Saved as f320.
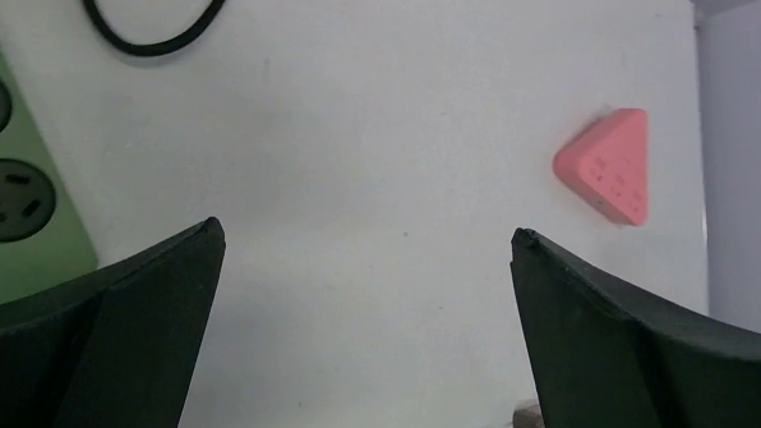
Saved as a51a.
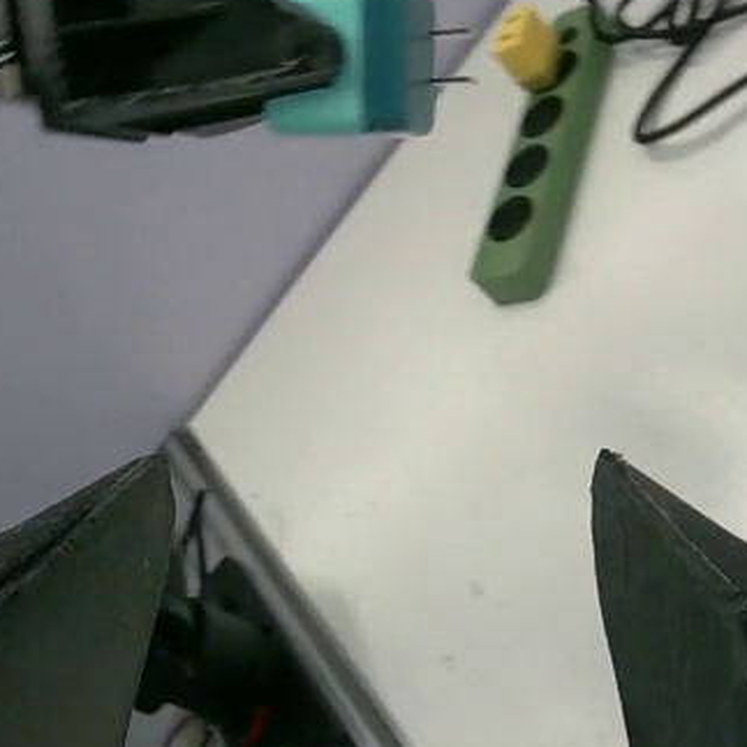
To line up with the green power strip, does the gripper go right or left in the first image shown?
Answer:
left
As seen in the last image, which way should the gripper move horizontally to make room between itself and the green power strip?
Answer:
left
